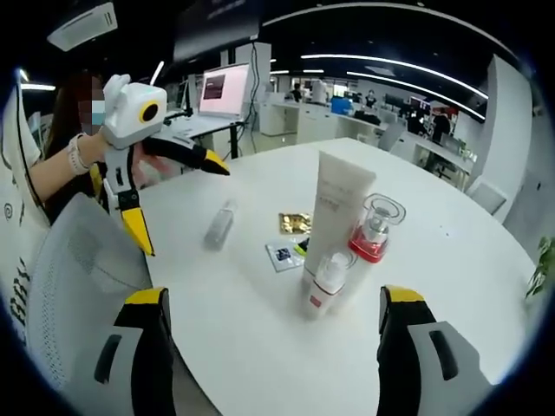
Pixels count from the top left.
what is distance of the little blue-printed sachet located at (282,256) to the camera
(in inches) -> 12 in
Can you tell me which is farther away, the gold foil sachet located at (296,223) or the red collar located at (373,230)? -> the gold foil sachet
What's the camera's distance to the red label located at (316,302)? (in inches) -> 7 in
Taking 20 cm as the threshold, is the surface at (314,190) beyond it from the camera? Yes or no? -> yes
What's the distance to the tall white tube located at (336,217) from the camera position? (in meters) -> 0.18 m
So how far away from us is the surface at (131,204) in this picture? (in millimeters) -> 139 mm
